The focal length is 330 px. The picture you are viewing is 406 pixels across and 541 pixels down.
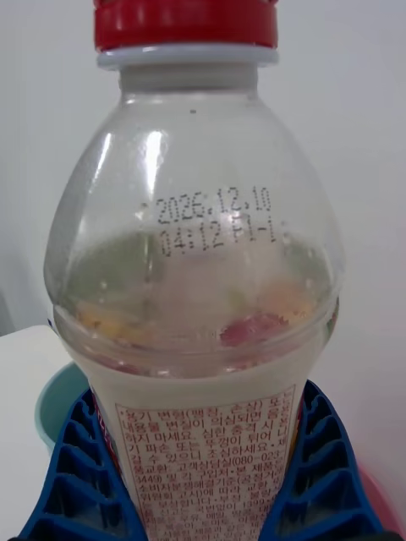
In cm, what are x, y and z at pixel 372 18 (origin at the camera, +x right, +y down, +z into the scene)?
(10.1, -14.9, 19.3)

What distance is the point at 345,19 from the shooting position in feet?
0.66

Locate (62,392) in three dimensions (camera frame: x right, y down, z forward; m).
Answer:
(-0.143, 0.125, 0.344)

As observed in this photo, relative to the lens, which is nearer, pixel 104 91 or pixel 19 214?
pixel 104 91

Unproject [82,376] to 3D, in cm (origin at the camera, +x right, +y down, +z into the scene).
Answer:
(-13.2, 11.7, 37.3)

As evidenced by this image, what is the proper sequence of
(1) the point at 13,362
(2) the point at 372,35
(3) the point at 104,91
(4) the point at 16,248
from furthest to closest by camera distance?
(4) the point at 16,248 → (1) the point at 13,362 → (3) the point at 104,91 → (2) the point at 372,35

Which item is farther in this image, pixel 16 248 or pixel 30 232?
pixel 16 248

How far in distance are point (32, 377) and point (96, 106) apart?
545 millimetres

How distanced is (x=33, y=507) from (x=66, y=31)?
2.047ft

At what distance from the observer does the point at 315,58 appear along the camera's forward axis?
8.46 inches

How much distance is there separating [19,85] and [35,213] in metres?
0.24

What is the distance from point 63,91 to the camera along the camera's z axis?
1.547 ft

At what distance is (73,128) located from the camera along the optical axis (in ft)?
1.57

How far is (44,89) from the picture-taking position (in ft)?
1.69

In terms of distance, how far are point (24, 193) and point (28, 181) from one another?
4.8 cm

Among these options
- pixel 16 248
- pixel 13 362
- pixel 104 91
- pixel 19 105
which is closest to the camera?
pixel 104 91

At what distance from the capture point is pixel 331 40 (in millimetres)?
207

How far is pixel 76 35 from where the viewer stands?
16.22 inches

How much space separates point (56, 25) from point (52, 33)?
1.9 centimetres

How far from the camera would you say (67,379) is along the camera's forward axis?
1.163 feet

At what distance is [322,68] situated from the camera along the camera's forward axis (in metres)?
0.21

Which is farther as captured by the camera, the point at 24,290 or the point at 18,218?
the point at 24,290

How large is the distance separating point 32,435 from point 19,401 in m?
0.10
